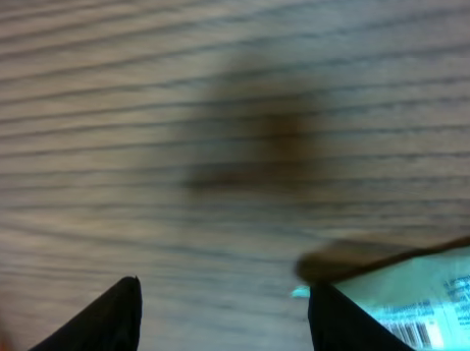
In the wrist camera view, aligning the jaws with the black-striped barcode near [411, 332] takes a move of 68 mm right and 32 mm down.
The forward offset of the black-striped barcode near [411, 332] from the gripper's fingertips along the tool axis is 15 mm.
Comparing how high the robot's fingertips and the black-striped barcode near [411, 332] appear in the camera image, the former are higher.
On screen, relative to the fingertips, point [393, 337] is lower.
